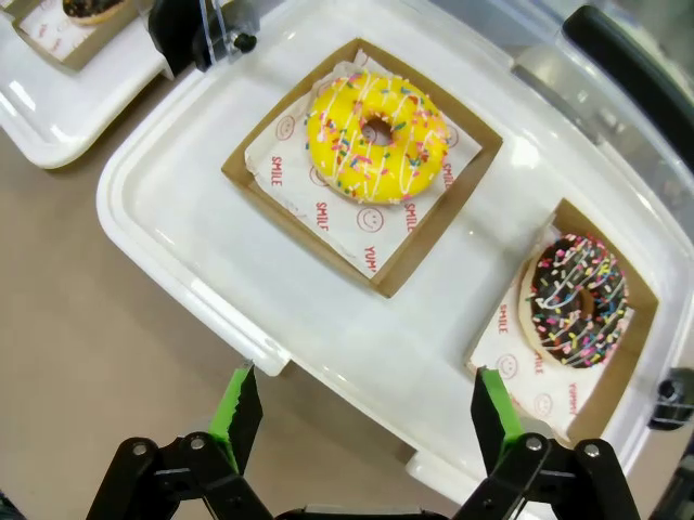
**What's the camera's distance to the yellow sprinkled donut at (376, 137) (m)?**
0.258 m

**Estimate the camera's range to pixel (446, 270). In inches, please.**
10.4 in

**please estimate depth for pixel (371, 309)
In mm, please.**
253 mm

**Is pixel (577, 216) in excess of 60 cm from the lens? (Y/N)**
N

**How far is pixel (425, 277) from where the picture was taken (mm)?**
261 mm

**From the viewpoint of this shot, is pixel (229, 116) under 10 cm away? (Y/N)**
N

